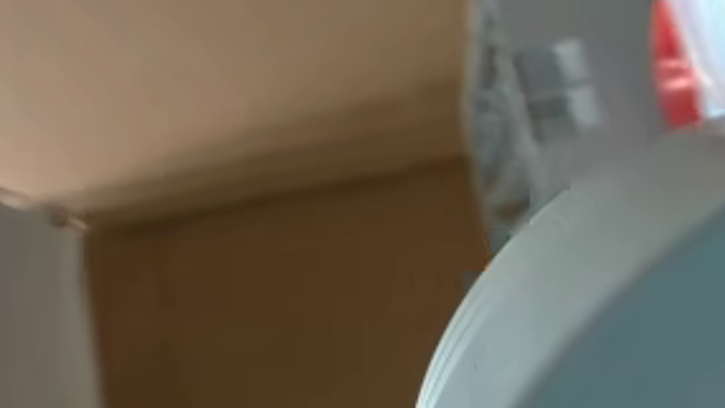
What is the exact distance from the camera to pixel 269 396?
1045 mm

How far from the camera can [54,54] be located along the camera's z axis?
30.34 inches

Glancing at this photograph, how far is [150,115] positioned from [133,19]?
0.178 meters

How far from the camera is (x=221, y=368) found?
3.505ft

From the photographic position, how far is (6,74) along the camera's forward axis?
0.787 metres

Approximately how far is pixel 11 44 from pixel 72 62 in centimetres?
5.7

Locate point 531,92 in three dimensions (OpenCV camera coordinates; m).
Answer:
(0.107, -0.070, 0.520)

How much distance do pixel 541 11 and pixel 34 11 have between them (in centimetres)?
43.2

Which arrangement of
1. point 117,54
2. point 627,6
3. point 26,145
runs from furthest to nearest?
1. point 26,145
2. point 117,54
3. point 627,6

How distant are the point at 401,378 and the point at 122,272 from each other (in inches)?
16.27

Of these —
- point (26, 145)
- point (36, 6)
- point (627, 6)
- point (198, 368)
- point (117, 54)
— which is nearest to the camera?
point (627, 6)

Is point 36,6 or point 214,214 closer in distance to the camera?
point 36,6

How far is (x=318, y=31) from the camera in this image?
81.2 centimetres

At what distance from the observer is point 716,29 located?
0.599 feet

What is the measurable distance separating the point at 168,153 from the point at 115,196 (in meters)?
0.129

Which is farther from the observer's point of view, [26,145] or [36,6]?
[26,145]

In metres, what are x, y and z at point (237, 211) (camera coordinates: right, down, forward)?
(-0.167, 0.011, 1.116)

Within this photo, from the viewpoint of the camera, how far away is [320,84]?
0.908m

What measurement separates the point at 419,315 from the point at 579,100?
1.838 feet

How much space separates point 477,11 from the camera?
61.1cm

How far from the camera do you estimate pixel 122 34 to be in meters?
0.760

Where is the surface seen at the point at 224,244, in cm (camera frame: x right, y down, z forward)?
(-18.3, 5.5, 110.8)
